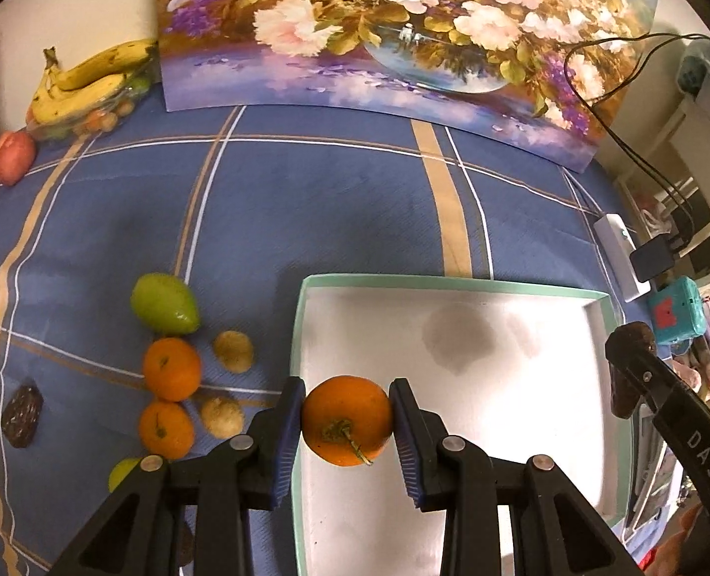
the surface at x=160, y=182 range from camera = 22 centimetres
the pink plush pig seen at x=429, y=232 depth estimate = Not in this picture
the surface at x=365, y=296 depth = 20 centimetres
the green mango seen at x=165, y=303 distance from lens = 16 centimetres
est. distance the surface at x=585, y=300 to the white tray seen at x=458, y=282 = 16 centimetres
